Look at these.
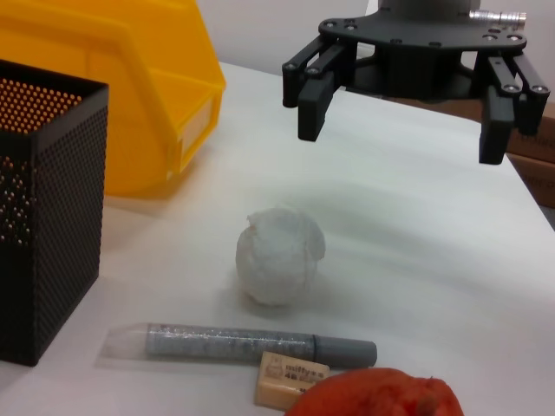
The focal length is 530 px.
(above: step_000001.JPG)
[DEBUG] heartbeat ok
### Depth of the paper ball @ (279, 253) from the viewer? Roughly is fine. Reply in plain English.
The camera sees the paper ball @ (279, 253) at a depth of 274 millimeters.

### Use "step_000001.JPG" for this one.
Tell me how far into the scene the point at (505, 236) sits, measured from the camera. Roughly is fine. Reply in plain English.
In camera coordinates, the point at (505, 236) has a depth of 437 millimeters.

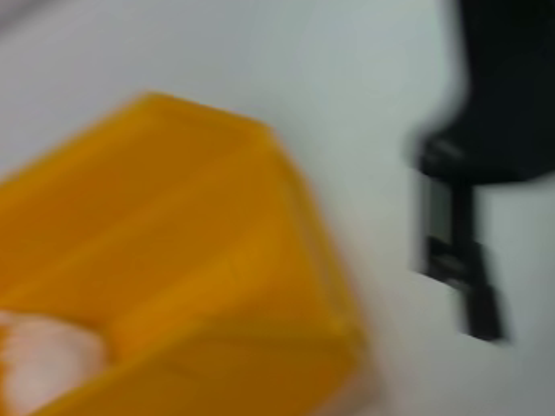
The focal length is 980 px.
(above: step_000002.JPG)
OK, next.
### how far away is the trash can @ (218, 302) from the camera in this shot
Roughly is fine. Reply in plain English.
The trash can @ (218, 302) has a depth from the camera of 531 millimeters.

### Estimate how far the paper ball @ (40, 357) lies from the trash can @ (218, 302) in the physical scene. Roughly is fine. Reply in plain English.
From the trash can @ (218, 302) to the paper ball @ (40, 357) it is 94 millimeters.

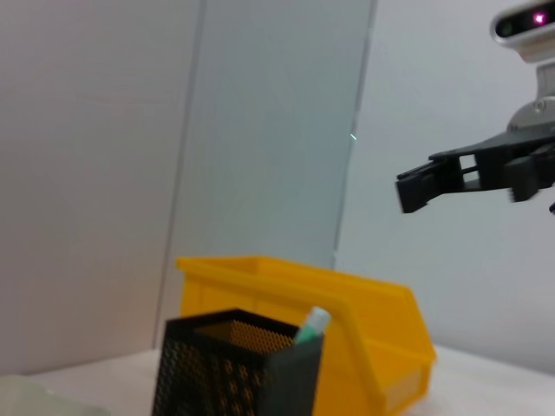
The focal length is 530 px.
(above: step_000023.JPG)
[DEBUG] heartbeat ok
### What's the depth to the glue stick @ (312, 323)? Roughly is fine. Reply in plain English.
The image puts the glue stick @ (312, 323) at a depth of 323 millimeters.

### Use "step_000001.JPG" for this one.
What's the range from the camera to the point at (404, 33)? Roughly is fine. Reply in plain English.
Measured from the camera, the point at (404, 33) is 258 millimeters away.

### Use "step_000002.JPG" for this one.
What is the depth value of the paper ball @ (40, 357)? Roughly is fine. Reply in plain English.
From where the picture was taken, the paper ball @ (40, 357) is about 512 millimeters away.

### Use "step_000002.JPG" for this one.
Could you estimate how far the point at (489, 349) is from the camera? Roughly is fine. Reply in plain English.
As far as I can tell, the point at (489, 349) is 440 millimeters from the camera.

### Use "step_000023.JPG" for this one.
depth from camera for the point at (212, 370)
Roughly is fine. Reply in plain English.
The depth of the point at (212, 370) is 290 millimeters.

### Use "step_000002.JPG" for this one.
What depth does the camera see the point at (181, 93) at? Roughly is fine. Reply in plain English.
As far as I can tell, the point at (181, 93) is 646 millimeters from the camera.

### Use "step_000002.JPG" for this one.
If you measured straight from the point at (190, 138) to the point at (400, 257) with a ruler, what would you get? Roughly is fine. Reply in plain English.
From the point at (190, 138) to the point at (400, 257) it is 120 millimeters.

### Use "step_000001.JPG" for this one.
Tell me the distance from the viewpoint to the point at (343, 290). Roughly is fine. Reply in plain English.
The image puts the point at (343, 290) at a depth of 327 millimeters.

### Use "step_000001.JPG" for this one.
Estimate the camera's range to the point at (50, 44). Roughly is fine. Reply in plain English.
The point at (50, 44) is at a depth of 317 millimeters.

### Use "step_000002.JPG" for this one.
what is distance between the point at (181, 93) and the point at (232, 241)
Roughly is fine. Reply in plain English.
The distance of the point at (181, 93) from the point at (232, 241) is about 155 millimeters.

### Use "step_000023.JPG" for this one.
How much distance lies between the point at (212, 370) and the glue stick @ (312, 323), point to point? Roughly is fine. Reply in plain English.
The distance of the point at (212, 370) from the glue stick @ (312, 323) is about 68 millimeters.

